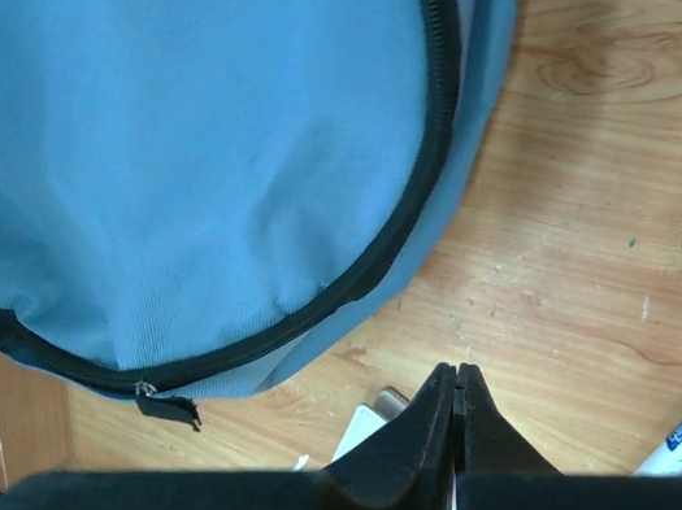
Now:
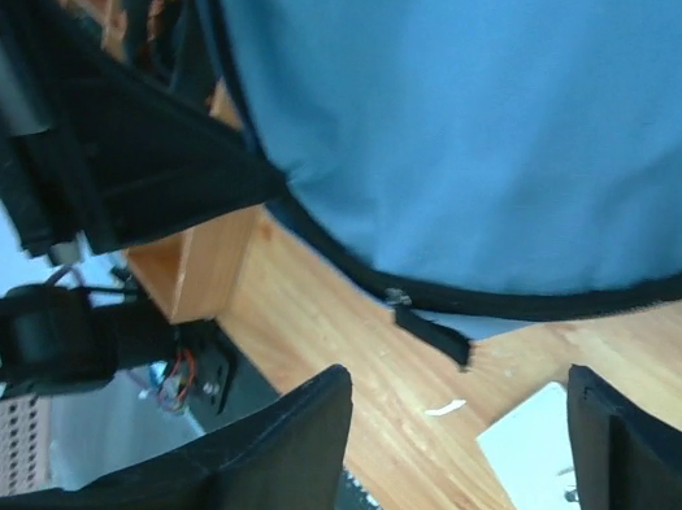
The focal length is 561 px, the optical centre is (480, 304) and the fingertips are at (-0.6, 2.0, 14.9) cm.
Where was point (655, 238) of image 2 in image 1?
[309, 251]
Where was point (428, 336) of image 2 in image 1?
[168, 414]
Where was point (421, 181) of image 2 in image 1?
[113, 276]
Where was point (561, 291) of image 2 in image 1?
[264, 325]
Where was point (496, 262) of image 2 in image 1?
[205, 322]
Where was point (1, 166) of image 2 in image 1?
out of view
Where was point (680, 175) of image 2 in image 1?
[301, 192]
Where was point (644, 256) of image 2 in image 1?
[308, 269]
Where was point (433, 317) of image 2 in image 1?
[174, 393]
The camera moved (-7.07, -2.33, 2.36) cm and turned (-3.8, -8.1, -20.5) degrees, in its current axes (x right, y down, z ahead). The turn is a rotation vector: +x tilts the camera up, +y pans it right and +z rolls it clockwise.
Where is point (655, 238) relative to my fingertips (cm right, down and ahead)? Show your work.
Same point in image 1: (309, 251)
Lens distortion: small
With the camera's turn undone = (309, 251) rotated by (3.8, 8.1, 20.5) degrees = (425, 174)
Parallax in x = 425 - 655 = -230 px
Pixels from centre = 425 - 480 = -55 px
Depth = (focal length * move right - pixels from centre * move ahead) / parallax = (561 * (-7.07) - (-55) * 2.36) / (-230) = (-3966.27 - (-129.8)) / (-230) = -3836.47 / (-230) = 16.7 cm
Right of the camera = (x - centre x) * depth / focal length = (655 - 480) * 16.7 / 561 = 5.2 cm
Down from the camera = (y - centre y) * depth / focal length = (238 - 304) * 16.7 / 561 = -2.0 cm
From the fingertips = (right, down, depth) - fingertips = (5.2, -2.0, 16.7) - (-0.6, 2.0, 14.9) = (5.8, -4.0, 1.8) cm
Is that point where the fingertips would close? no
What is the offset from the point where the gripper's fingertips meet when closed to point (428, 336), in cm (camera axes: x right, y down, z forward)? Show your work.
Same point in image 1: (168, 414)
Lens distortion: small
With the camera's turn undone = (168, 414) rotated by (3.8, 8.1, 20.5) degrees = (254, 276)
Parallax in x = 254 - 428 = -174 px
Pixels from centre = 254 - 480 = -226 px
Depth = (focal length * move right - pixels from centre * move ahead) / parallax = (561 * (-7.07) - (-226) * 2.36) / (-174) = (-3966.27 - (-533.36)) / (-174) = -3432.91 / (-174) = 19.7 cm
Right of the camera = (x - centre x) * depth / focal length = (428 - 480) * 19.7 / 561 = -1.8 cm
Down from the camera = (y - centre y) * depth / focal length = (336 - 304) * 19.7 / 561 = 1.1 cm
From the fingertips = (right, down, depth) - fingertips = (-1.8, 1.1, 19.7) - (-0.6, 2.0, 14.9) = (-1.2, -0.9, 4.8) cm
Is that point where the fingertips would close? no
